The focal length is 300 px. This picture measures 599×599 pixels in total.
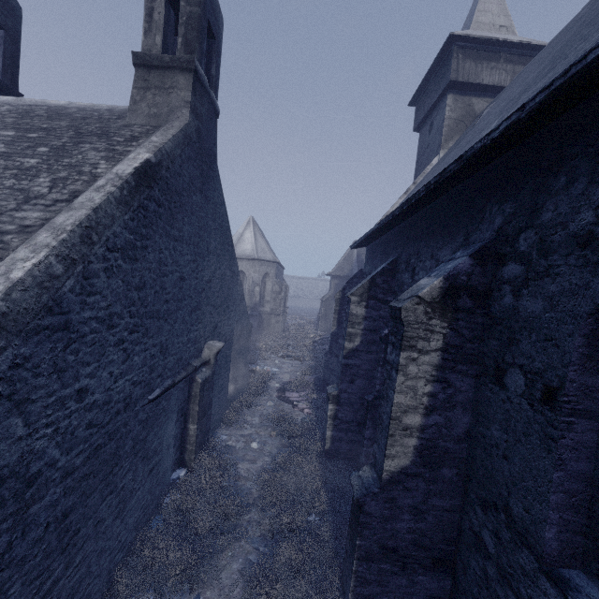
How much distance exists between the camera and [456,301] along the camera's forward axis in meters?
4.16

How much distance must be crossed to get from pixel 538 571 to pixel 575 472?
103cm

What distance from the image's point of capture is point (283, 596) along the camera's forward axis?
15.9 feet

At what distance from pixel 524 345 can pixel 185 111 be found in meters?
7.31

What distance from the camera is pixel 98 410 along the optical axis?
3920 mm

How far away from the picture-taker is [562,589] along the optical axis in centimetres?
262

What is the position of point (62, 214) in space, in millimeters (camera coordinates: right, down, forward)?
(-2731, -975, 3447)

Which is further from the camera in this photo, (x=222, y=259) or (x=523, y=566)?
(x=222, y=259)

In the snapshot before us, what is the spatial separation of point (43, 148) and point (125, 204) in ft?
8.89

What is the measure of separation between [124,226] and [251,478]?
694cm

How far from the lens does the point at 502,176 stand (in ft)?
13.3

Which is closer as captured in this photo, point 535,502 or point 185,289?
point 535,502

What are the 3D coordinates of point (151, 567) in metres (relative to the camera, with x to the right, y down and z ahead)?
(-2.51, 4.53, 5.06)

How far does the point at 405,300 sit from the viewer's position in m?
4.32

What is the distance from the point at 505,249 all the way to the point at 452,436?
8.68 ft

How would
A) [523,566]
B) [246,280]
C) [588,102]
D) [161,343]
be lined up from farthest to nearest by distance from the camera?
1. [246,280]
2. [161,343]
3. [523,566]
4. [588,102]

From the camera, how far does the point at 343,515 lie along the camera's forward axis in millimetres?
6828

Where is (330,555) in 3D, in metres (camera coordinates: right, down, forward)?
(0.55, 4.51, 5.28)

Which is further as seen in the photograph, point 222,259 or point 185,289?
point 222,259

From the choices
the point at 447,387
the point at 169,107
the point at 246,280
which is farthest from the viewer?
the point at 246,280

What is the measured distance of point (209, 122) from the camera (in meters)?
7.34

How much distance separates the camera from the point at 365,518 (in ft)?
14.0

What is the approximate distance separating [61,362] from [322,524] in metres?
5.84
